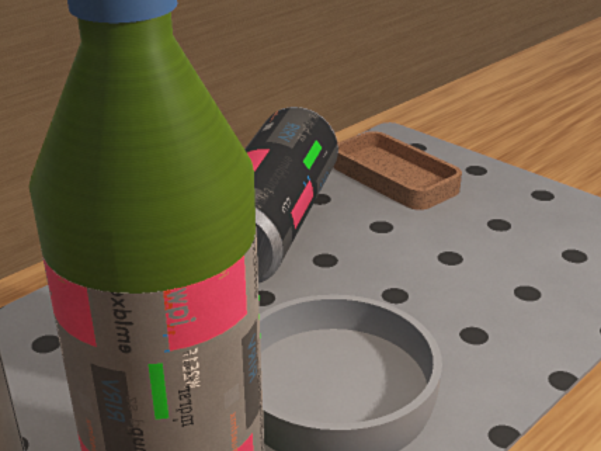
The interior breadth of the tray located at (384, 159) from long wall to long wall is 0.039m.
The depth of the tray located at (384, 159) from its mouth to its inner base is 0.011m.
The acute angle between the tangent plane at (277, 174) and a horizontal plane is 27°.
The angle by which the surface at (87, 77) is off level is 63°.
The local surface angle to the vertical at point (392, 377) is 90°.
